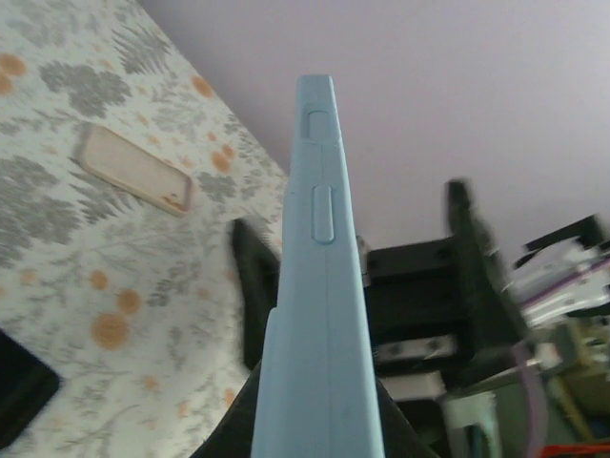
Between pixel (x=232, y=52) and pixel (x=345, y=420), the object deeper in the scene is pixel (x=232, y=52).
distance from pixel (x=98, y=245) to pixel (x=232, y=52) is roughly 51 centimeters
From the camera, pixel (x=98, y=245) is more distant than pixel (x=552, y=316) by 9 centimeters.
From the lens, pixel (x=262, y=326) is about 19 centimeters away.
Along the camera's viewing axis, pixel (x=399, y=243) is 95 centimeters out.
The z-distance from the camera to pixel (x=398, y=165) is 85 centimeters.
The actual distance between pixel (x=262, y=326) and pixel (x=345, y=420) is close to 14 centimeters.
